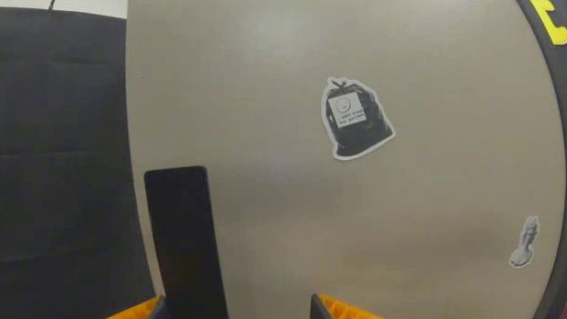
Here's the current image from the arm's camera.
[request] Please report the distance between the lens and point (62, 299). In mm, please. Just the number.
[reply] 653
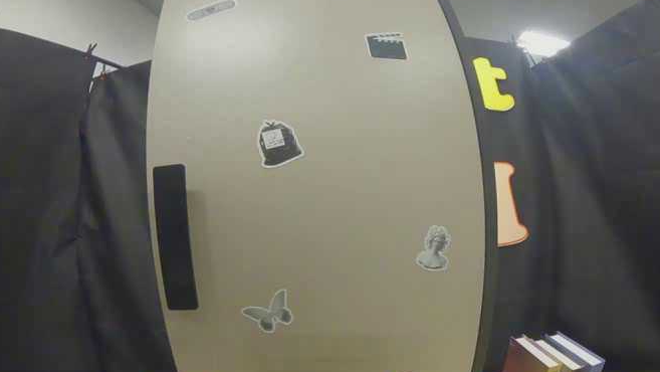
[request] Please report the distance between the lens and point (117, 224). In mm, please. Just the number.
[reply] 884
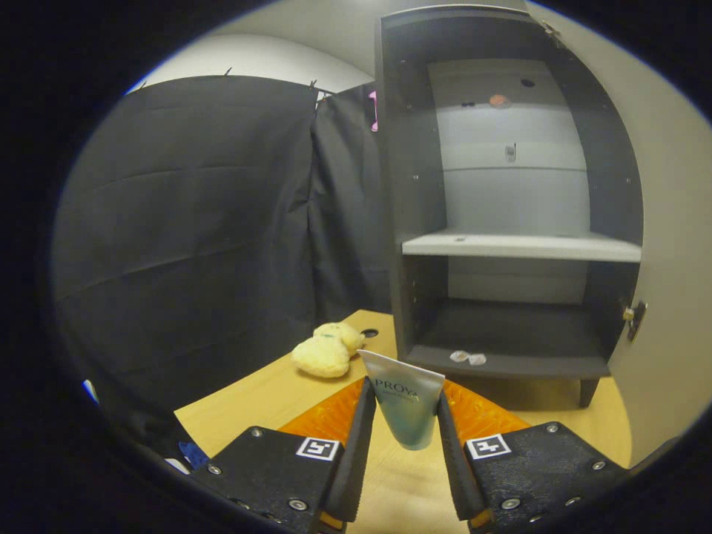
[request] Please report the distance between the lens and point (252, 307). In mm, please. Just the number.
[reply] 906
